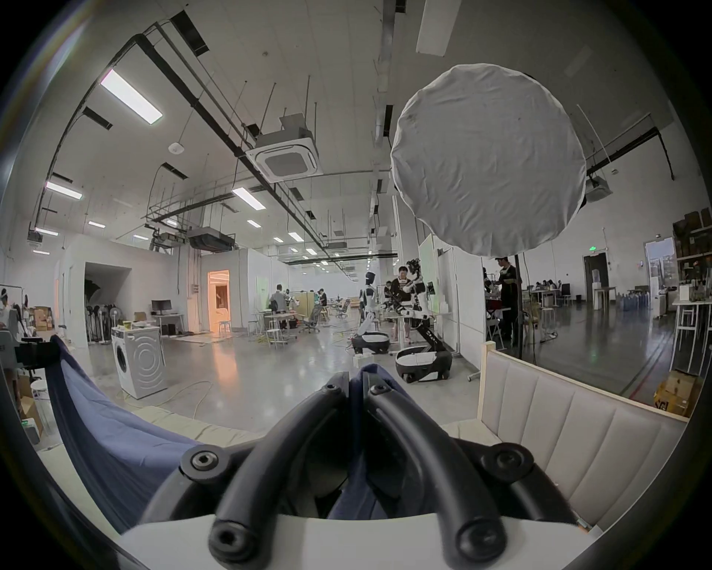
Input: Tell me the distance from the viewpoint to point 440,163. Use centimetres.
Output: 70.6cm, roughly.
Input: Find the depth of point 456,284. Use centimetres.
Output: Approximately 307.7cm.
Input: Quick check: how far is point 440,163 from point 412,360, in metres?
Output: My estimate is 2.223m.
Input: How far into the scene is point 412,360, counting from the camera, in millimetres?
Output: Close to 2400mm.
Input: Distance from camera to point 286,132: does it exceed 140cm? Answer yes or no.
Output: Yes.
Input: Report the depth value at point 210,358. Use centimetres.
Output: Maybe 352.3cm.
